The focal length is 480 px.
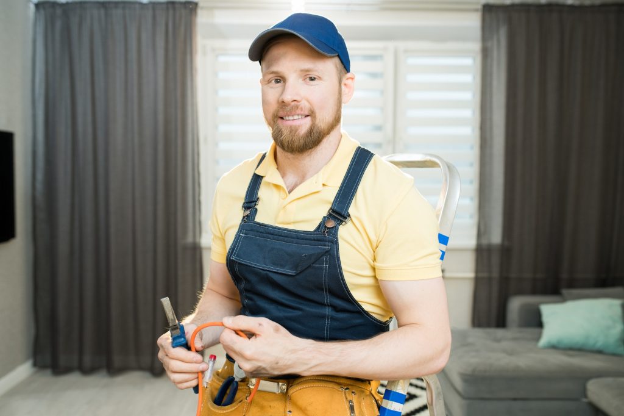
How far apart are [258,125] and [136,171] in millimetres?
972

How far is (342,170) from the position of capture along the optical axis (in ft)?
3.80

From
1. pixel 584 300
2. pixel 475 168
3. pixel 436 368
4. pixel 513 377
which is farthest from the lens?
pixel 475 168

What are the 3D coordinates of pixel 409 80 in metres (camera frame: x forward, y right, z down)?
(3.71, 0.75, -0.98)

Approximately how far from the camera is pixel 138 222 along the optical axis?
3369 mm

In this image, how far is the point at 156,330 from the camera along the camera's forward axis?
3420mm

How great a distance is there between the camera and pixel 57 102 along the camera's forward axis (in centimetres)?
332

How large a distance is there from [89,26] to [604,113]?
3.71m

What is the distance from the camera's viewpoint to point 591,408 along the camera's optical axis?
2500mm

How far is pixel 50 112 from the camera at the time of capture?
332 cm

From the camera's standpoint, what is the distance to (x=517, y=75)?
11.4ft

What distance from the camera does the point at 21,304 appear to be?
10.9ft

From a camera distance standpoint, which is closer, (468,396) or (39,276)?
(468,396)

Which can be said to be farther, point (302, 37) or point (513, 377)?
point (513, 377)

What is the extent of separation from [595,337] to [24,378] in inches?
144

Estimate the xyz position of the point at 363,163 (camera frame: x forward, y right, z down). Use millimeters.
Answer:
(1131, 121, -104)

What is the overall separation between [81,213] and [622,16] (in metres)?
4.11

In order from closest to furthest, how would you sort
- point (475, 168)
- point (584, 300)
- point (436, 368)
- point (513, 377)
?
point (436, 368)
point (513, 377)
point (584, 300)
point (475, 168)

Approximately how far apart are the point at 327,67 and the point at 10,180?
262cm

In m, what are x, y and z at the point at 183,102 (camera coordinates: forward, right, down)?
(3.34, -0.89, -0.73)

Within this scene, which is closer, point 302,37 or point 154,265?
point 302,37

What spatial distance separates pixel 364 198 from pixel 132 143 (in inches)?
105

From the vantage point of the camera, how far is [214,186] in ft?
12.3
